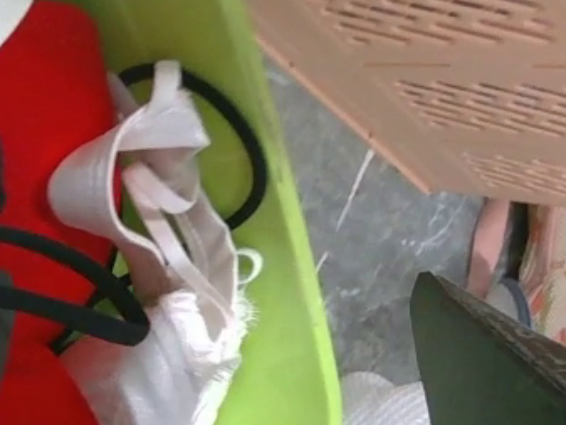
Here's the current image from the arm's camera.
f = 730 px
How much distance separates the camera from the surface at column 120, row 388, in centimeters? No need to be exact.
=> Approx. 16 centimeters
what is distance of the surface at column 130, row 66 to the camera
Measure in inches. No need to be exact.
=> Approx. 9 inches
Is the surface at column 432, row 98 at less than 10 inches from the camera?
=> No
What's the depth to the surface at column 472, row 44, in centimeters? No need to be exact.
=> Approx. 28 centimeters
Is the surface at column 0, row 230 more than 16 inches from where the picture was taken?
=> No
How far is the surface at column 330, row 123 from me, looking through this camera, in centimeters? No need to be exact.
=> Approx. 39 centimeters
